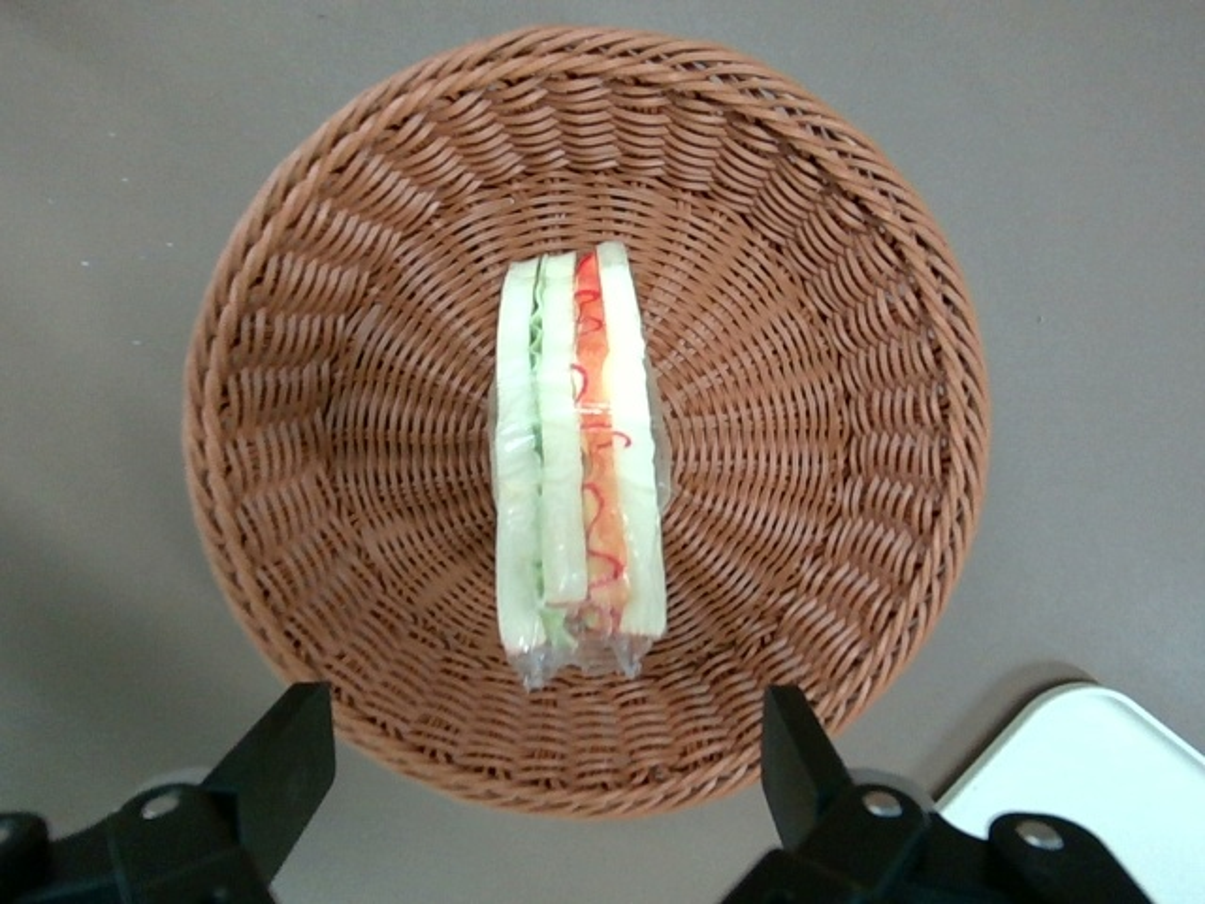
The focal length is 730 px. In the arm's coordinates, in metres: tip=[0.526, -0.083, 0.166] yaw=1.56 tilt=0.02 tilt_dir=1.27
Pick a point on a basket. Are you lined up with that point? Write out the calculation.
Basket: pixel (810, 319)
Where the gripper would land: (559, 632)
Gap right in the picture ≈ 0.100 m
Gap up in the picture ≈ 0.085 m
Picture right, in the arm's axes = (cos(yaw), sin(yaw)) = (cos(1.56), sin(1.56)) = (0.011, 1.000)
Picture up, in the arm's axes = (-sin(yaw), cos(yaw)) = (-1.000, 0.011)
Move = gap right * picture right + gap up * picture up = 0.100 * (0.011, 1.000) + 0.085 * (-1.000, 0.011) = (-0.084, 0.101) m
Goal = tip + move = (0.526, -0.083) + (-0.084, 0.101) = (0.442, 0.018) m
Distance to move = sqrt((-0.084)^2 + 0.101^2) = 0.131 m
Lined up (within 0.02 m)? 0.131 >= 0.02, so no
